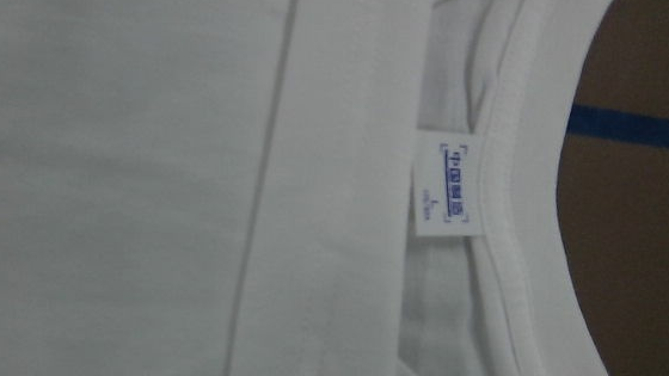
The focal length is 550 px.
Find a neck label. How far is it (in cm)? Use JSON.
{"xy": [446, 190], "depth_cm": 15.9}
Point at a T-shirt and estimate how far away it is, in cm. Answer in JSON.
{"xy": [112, 236], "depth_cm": 13.4}
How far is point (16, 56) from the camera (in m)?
0.130
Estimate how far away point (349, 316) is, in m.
0.149
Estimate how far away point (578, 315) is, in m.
0.171
